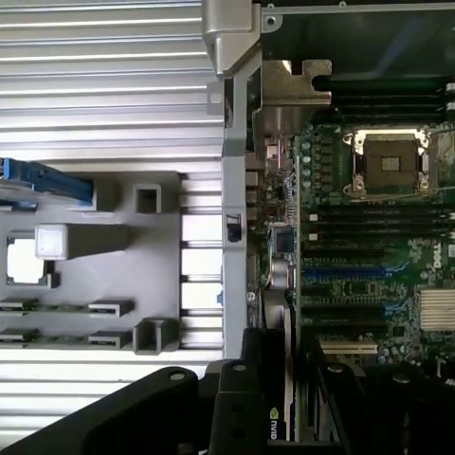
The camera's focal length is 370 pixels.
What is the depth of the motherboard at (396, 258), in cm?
40.0
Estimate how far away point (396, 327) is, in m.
0.401
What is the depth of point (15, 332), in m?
0.418
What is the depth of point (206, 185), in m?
0.433
